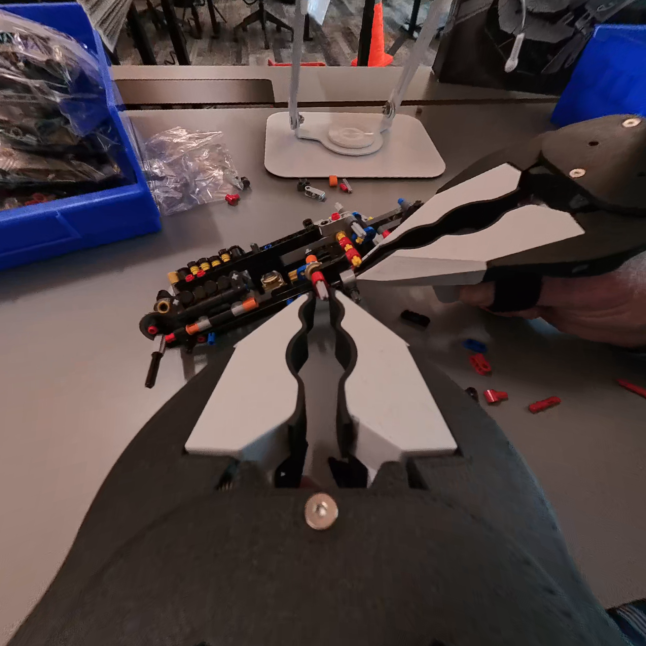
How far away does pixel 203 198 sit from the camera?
0.290 metres

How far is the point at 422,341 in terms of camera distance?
0.213 meters

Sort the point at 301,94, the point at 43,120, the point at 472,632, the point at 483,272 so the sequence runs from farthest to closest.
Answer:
the point at 301,94 > the point at 43,120 > the point at 483,272 > the point at 472,632

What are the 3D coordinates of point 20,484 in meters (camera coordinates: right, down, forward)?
(-0.169, 0.090, 0.151)

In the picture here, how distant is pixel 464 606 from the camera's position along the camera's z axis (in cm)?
3.9

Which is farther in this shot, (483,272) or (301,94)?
(301,94)

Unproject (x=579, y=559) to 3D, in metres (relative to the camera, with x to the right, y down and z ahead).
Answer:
(0.138, 0.127, 0.146)

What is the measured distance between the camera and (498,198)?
141 mm

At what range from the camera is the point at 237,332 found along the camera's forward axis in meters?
0.209

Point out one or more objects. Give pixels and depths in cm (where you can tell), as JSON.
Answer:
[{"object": "clear bag", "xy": [188, 168]}, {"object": "grey connector", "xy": [347, 278], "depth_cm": 15.5}, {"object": "red bush", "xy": [320, 284], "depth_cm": 15.0}, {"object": "long black Technic chassis", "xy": [244, 279], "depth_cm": 17.0}]

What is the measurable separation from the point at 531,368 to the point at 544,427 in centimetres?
4.3

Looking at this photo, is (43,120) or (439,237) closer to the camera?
(439,237)

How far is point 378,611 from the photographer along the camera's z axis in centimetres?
3.9

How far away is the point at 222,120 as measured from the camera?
38.6 centimetres

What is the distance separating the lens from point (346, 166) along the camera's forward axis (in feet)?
1.097

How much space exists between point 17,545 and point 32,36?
324mm

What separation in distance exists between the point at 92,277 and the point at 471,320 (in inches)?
12.65

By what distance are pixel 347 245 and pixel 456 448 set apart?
128mm
